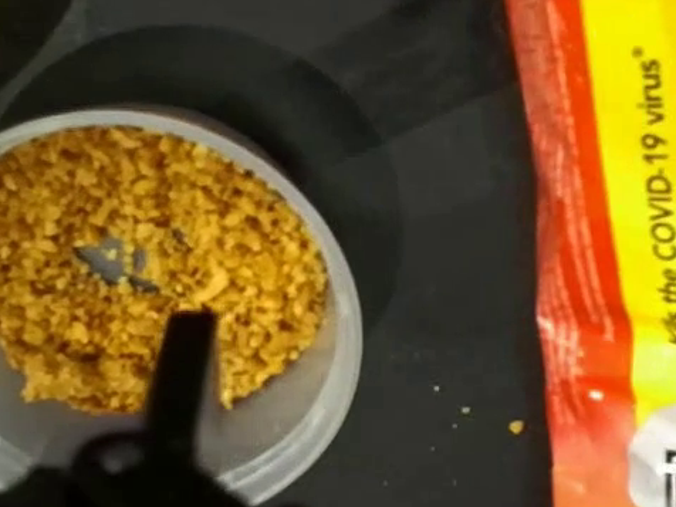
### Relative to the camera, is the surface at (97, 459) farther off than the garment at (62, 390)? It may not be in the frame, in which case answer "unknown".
unknown

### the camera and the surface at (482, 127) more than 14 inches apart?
Nope.

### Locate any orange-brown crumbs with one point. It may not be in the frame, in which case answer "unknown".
(244, 254)

